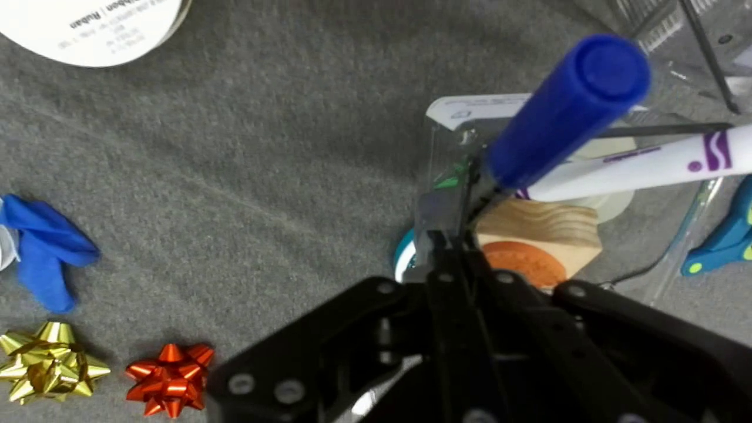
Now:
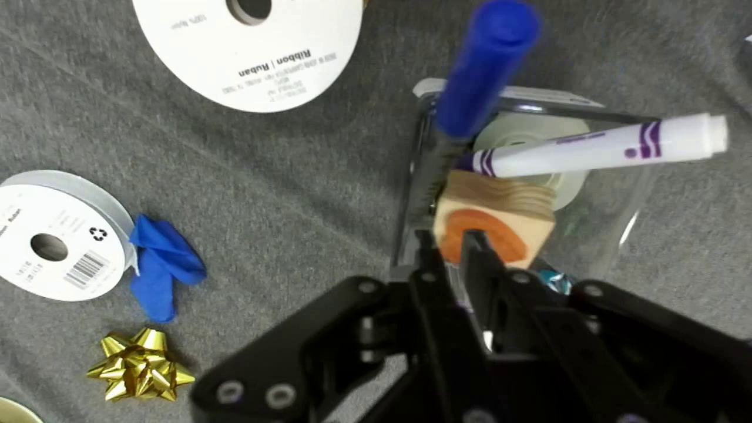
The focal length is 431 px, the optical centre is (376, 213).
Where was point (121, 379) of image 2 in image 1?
[25, 378]
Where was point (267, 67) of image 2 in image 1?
[98, 15]
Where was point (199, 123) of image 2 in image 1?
[53, 90]
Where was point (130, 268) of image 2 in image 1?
[15, 257]
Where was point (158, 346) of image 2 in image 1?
[63, 339]
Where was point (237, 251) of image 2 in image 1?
[126, 226]
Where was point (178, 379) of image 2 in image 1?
[91, 373]
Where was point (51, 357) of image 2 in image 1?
out of view
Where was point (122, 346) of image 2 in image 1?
[23, 343]
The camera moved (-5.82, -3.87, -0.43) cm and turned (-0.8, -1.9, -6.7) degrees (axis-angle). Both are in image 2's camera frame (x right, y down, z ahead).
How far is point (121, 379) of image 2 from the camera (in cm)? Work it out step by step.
In image 1: (25, 378)
Lens distortion: small
Without the rotation = (25, 378) rotated by (0.8, 1.9, 6.7) degrees = (34, 327)
Shift in x = 34 - 121 = -87 px
Pixels from centre = 34 - 376 = -342 px
Depth = (focal length × move right - pixels from centre × move ahead) / shift = (431 × (-5.82) - (-342) × (-0.43)) / (-87) = (-2508.42 - 147.06) / (-87) = -2655.48 / (-87) = 30.5 cm
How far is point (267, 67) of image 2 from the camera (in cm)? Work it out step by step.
In image 1: (98, 15)
Lens distortion: small
Without the rotation = (98, 15) rotated by (0.8, 1.9, 6.7) degrees = (141, -18)
Shift in x = 141 - 267 = -126 px
Pixels from centre = 141 - 376 = -235 px
Depth = (focal length × move right - pixels from centre × move ahead) / shift = (431 × (-5.82) - (-235) × (-0.43)) / (-126) = (-2508.42 - 101.05) / (-126) = -2609.47 / (-126) = 20.7 cm
